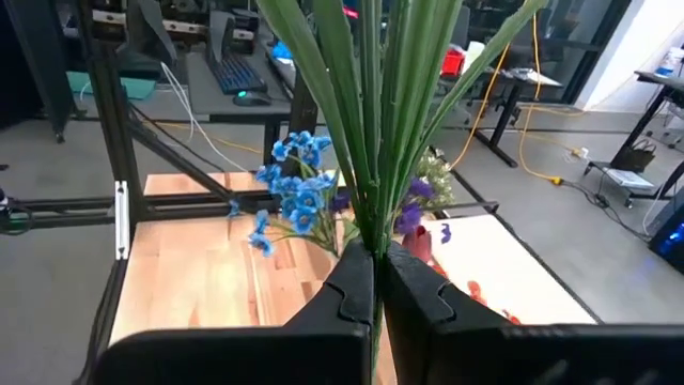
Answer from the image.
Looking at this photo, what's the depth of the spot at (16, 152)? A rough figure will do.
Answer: 218 centimeters or so.
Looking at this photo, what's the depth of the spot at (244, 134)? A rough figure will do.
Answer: 275 centimeters or so.
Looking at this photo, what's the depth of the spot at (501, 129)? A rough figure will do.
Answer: 338 centimeters or so.
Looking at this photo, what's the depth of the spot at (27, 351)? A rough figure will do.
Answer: 119 centimeters or so.
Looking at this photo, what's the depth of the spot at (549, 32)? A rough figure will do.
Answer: 435 centimeters or so.
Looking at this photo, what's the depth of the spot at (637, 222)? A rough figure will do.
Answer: 275 centimeters or so.
